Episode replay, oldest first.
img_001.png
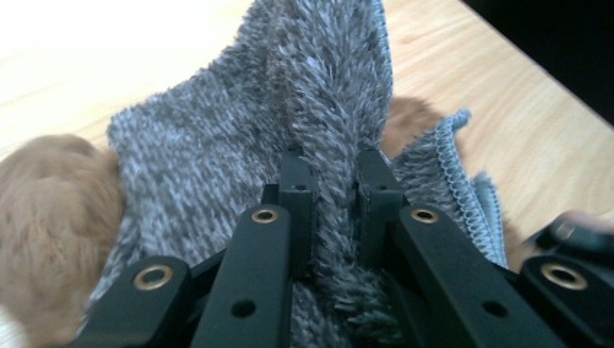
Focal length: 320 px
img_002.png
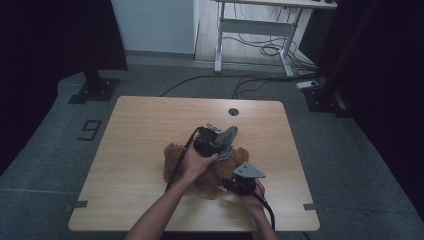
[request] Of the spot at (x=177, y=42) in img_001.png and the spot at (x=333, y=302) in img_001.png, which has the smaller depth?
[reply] The spot at (x=333, y=302) in img_001.png.
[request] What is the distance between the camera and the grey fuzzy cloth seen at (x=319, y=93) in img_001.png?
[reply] 10.2 centimeters.
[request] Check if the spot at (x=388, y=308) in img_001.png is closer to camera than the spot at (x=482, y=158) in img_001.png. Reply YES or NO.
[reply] YES.
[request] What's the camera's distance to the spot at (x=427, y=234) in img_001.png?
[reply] 7.1 centimeters.
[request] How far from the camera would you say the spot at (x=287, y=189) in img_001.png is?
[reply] 8.5 centimeters.
